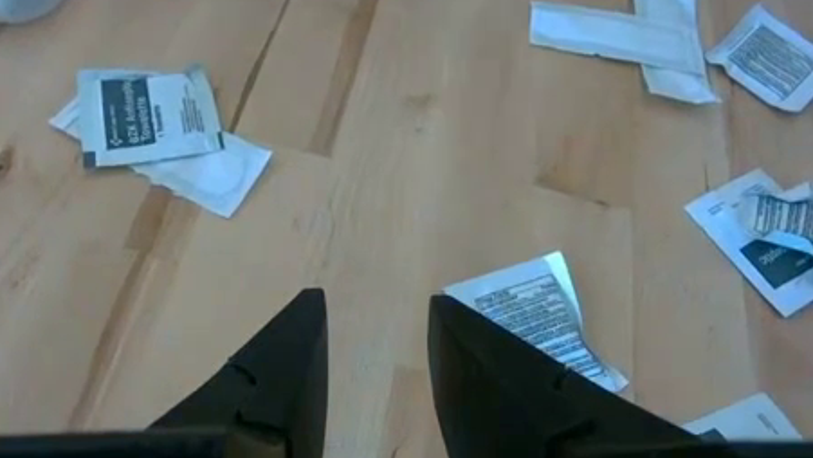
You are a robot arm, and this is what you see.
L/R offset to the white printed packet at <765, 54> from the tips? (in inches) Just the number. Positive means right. +8.5
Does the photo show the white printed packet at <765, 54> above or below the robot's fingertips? above
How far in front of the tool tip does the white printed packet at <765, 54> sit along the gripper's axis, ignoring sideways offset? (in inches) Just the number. 8.5
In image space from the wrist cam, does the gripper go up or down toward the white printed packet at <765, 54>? up
